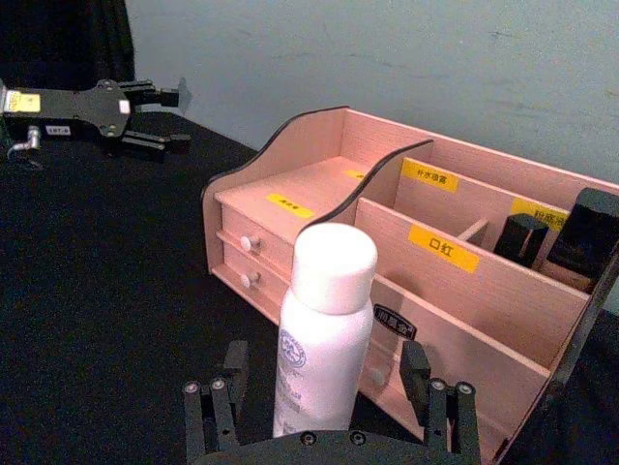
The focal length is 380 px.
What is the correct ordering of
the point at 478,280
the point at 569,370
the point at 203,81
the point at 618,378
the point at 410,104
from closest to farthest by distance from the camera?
the point at 569,370 → the point at 478,280 → the point at 618,378 → the point at 410,104 → the point at 203,81

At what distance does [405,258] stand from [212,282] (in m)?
0.181

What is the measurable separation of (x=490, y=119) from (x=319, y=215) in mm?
225

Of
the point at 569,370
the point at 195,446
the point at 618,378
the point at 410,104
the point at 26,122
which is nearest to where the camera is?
the point at 195,446

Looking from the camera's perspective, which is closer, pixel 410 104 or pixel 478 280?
pixel 478 280

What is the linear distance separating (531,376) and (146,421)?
8.71 inches

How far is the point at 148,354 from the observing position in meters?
0.281

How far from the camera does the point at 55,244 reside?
0.387 m

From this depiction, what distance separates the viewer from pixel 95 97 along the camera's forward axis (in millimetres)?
354

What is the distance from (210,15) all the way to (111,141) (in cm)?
43.9

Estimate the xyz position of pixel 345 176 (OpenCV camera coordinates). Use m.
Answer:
(0.039, -0.057, 0.388)

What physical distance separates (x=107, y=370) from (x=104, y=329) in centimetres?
4.1

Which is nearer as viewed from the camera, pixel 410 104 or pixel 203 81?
pixel 410 104

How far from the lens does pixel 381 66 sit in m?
0.462

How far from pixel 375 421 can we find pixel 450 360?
7.3 cm

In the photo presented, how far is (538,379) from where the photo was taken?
0.179 m

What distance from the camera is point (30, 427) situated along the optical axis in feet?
0.748

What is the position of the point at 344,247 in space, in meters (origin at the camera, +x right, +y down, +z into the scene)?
(0.015, 0.006, 0.157)

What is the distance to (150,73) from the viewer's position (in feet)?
2.846

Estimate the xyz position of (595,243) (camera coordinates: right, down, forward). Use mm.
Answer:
(162, 6, 213)

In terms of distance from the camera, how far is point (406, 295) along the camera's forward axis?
22.0 cm

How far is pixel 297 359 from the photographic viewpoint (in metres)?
0.171

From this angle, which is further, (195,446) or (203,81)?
(203,81)
